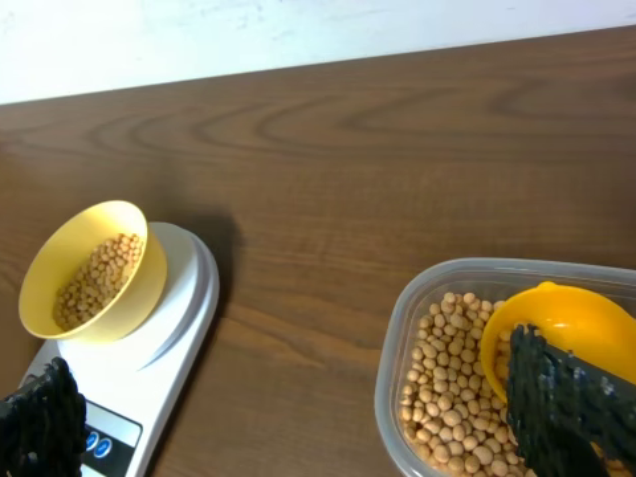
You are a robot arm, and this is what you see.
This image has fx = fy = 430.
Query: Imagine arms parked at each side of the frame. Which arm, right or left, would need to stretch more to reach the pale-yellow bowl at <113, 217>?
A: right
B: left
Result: A: right
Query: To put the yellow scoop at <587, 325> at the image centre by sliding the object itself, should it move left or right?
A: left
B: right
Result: A: left
